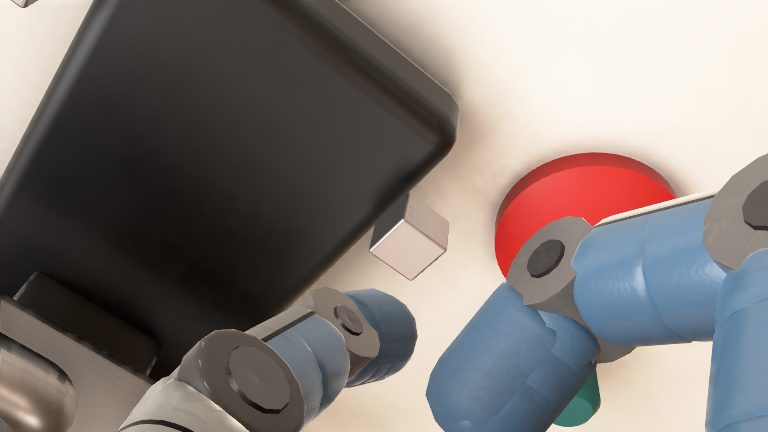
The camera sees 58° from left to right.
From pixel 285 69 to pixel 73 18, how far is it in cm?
7.8

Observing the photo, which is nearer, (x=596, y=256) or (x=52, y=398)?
(x=596, y=256)

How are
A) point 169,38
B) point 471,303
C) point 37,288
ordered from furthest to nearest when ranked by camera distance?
1. point 471,303
2. point 37,288
3. point 169,38

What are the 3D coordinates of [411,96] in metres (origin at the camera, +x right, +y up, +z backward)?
(0.007, 0.032, -0.183)

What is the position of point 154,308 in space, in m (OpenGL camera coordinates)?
(-0.079, -0.032, -0.238)

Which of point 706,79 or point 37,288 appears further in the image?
point 37,288

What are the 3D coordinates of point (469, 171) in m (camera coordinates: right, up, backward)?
(0.027, 0.014, -0.222)

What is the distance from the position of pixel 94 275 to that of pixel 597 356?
19.3 cm

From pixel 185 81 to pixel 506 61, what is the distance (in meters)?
0.090

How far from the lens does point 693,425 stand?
276mm

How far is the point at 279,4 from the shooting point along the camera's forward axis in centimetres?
17.2

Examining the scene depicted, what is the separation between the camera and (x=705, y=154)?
20.8 cm

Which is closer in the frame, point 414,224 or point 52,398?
point 52,398

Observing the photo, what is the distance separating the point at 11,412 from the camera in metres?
0.154

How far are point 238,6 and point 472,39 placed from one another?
0.066 meters

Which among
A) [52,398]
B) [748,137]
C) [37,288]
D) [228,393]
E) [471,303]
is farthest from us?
[471,303]

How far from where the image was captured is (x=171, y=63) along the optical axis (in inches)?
7.19

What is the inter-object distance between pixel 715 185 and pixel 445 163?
8.3 cm

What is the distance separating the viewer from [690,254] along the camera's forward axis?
6.7cm

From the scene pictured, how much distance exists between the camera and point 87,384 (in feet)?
0.605

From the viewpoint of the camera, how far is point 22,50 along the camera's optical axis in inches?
8.59

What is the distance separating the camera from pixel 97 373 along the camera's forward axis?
188mm
